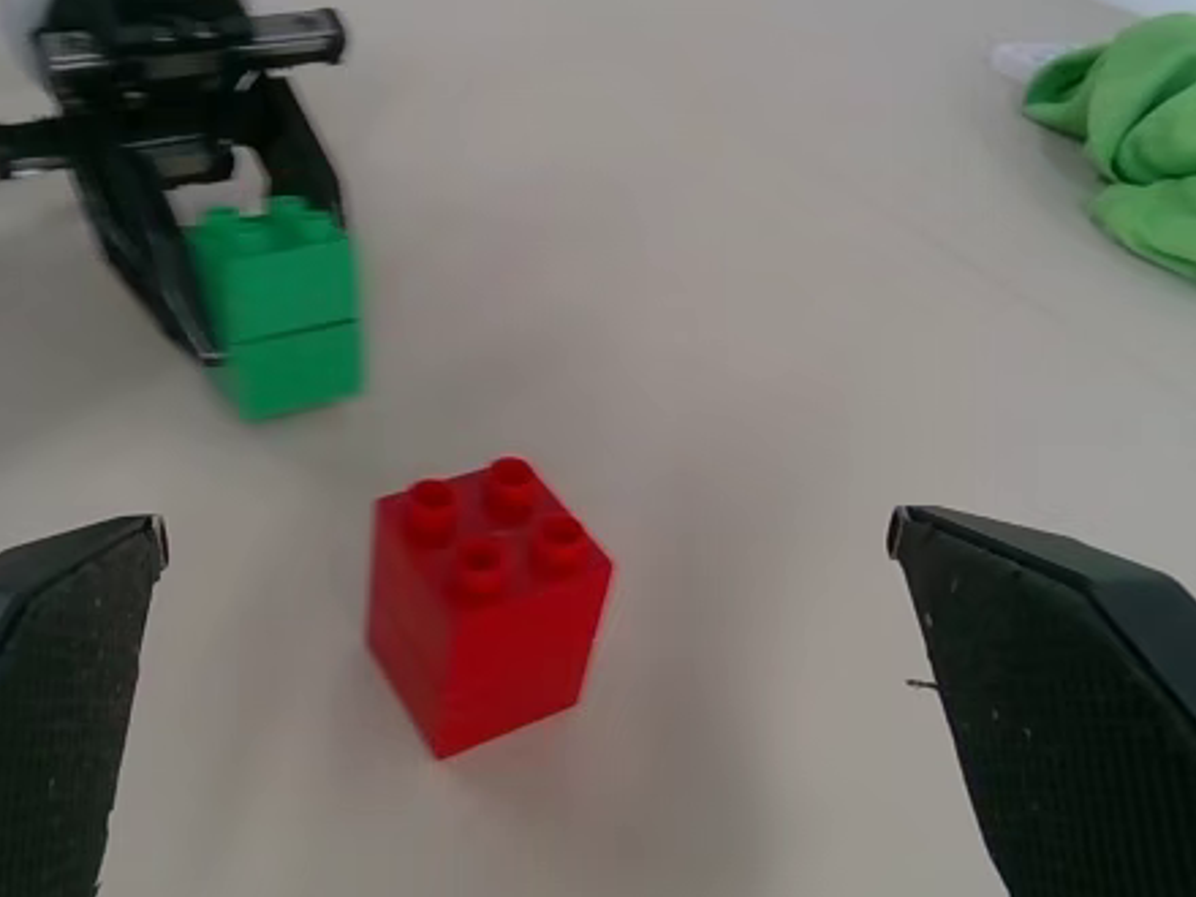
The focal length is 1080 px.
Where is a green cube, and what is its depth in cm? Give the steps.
Location: (273, 270)
Opposite edges: (200, 283), (352, 251)
Span in pixels = sqrt((352 - 200)^2 + (283 - 251)^2) = 155 px
True span: about 3.5 cm
Distance = focal length * true span / span in pixels = 1080 * 3.5 / 155 = 24.4 cm
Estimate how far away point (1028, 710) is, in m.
0.08
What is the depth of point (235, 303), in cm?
23.8
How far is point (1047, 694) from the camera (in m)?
0.08
